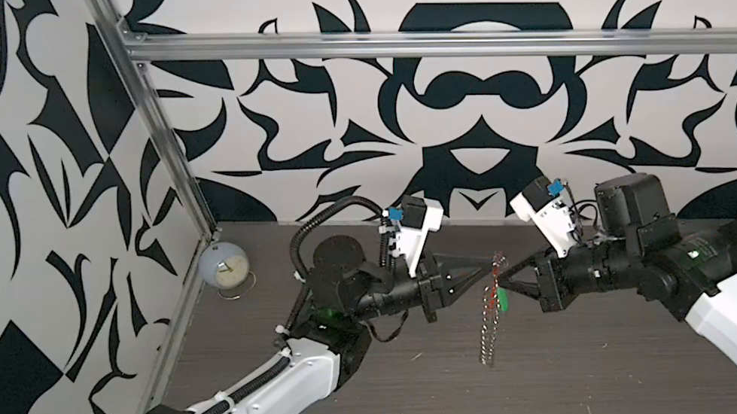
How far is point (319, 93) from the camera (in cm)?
103.6
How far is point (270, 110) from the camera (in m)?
1.07
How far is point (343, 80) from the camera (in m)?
1.03
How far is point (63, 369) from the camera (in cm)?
83.7
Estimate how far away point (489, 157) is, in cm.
115.8
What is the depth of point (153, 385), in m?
1.05
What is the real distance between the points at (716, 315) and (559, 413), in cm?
48.8
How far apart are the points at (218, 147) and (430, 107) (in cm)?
43.3
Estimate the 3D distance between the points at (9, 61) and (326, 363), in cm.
58.2
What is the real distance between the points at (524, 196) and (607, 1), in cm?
47.5
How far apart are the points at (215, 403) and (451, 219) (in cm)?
85.7
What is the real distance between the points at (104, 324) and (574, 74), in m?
0.91
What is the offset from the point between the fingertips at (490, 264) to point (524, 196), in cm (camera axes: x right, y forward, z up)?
3.5, -7.6, 7.8
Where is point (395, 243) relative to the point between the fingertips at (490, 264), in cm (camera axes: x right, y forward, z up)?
-11.8, -5.0, 2.4
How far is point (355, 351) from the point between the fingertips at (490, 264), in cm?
20.6
